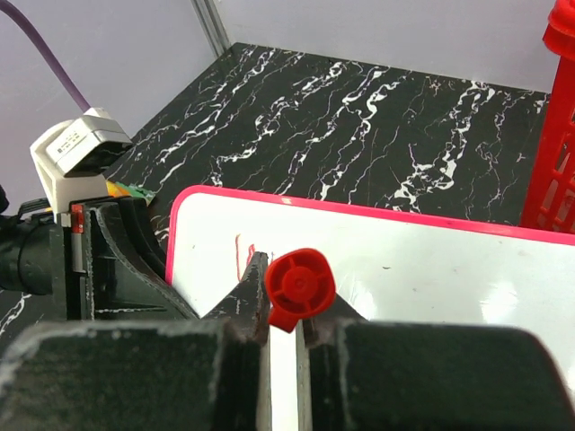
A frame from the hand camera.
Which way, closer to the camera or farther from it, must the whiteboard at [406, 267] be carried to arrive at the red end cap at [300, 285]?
closer

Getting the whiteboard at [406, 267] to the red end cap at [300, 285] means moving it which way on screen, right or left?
left

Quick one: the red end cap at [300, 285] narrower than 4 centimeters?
yep

